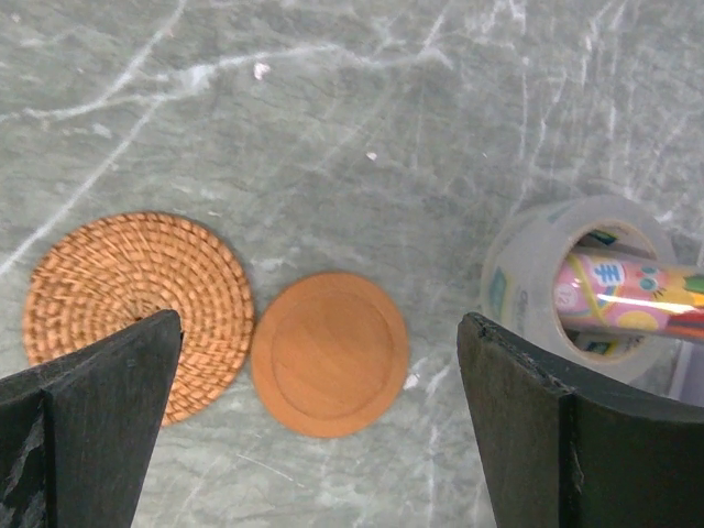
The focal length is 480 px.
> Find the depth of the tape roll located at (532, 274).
about 26.4 cm
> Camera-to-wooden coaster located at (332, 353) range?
about 26.3 cm
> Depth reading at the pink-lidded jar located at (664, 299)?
about 25.1 cm
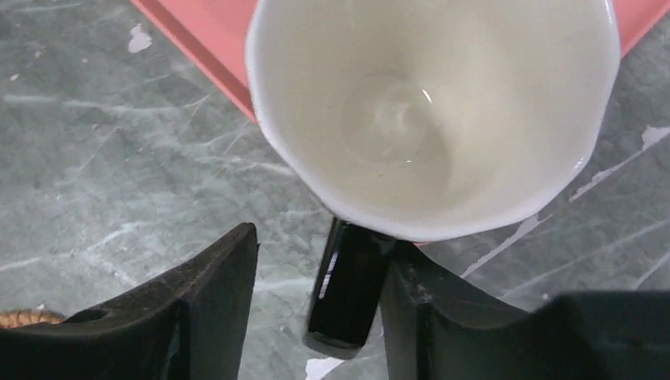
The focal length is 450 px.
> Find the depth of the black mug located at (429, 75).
about 13.8 cm
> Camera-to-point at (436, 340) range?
about 6.4 cm
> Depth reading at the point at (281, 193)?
about 21.3 cm
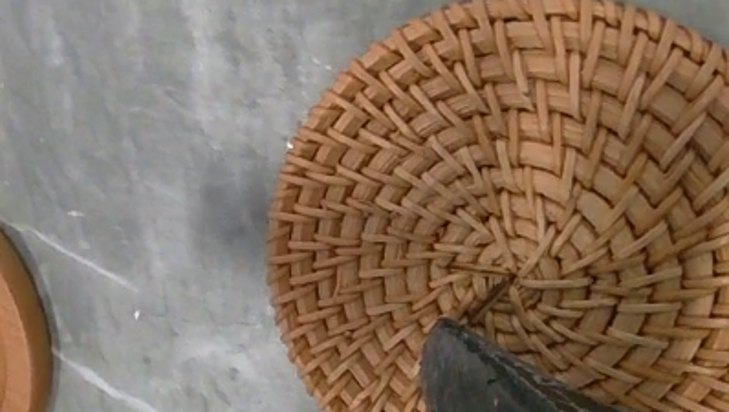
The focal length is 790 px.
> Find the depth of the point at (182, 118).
about 17.3 cm
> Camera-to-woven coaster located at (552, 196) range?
about 14.3 cm
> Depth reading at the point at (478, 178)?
about 14.9 cm
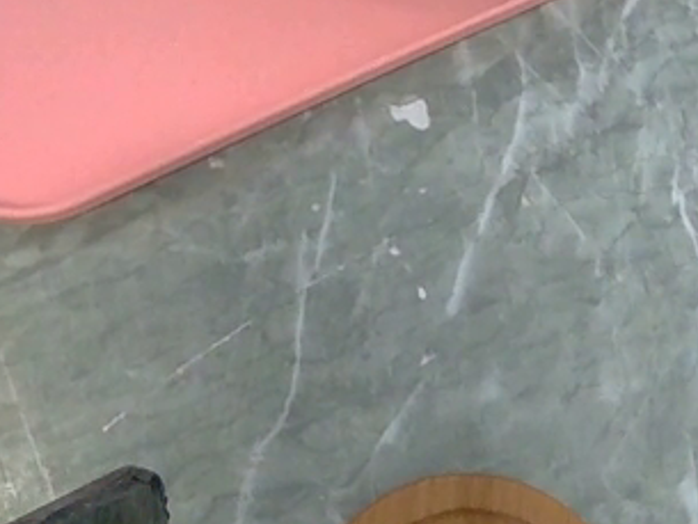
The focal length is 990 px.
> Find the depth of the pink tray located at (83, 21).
about 33.1 cm
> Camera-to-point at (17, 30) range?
about 32.9 cm
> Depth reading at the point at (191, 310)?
about 29.5 cm
